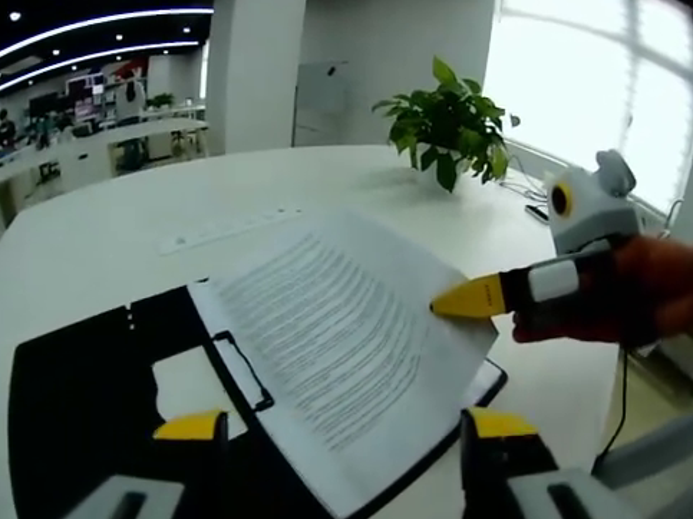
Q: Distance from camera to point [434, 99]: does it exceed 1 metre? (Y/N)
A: N
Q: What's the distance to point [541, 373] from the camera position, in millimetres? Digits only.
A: 277
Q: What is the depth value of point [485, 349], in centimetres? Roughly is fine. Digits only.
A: 20
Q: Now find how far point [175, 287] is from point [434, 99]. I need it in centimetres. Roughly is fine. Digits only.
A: 77
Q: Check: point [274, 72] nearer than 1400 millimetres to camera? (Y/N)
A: N
